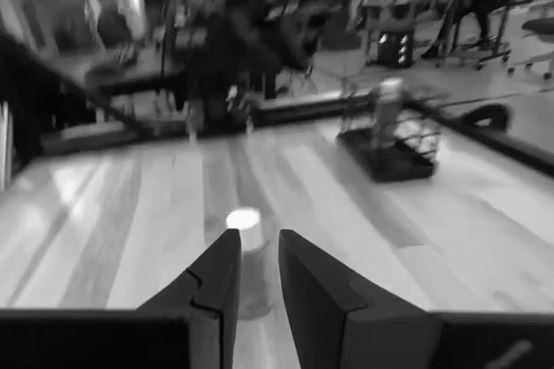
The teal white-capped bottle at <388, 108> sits 16 inches from the gripper's fingertips.
